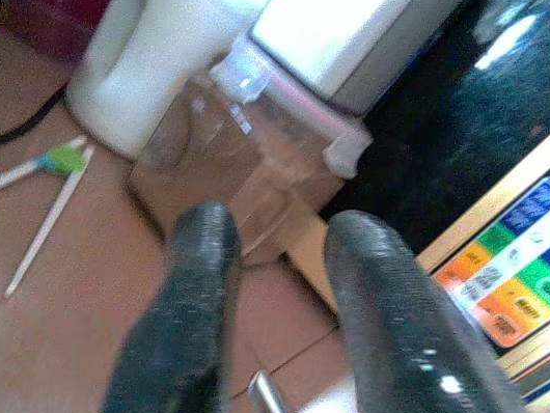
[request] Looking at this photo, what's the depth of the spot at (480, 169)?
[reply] Roughly 29.6 centimeters.
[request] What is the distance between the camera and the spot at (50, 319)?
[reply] I'd say 20.3 centimeters.
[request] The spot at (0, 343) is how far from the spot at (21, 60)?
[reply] 27.3 centimeters or so.
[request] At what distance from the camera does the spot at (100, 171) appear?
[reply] I'd say 31.4 centimeters.
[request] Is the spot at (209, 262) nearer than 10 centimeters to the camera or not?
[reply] yes
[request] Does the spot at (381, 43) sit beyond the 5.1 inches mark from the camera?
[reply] yes
